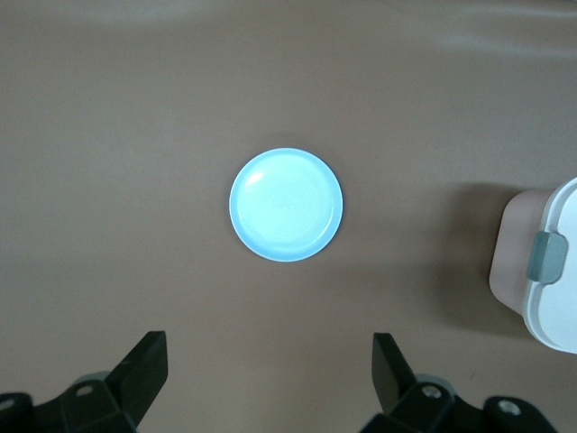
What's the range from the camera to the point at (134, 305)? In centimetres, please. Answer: Roughly 61 centimetres.
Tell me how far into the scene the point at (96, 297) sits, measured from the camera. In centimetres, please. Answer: Roughly 60 centimetres.
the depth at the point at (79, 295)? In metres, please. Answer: Roughly 0.60 metres.
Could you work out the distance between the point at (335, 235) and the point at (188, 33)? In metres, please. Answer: Roughly 0.41 metres.
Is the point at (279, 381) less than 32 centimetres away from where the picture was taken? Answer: No.
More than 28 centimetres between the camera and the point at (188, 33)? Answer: Yes.
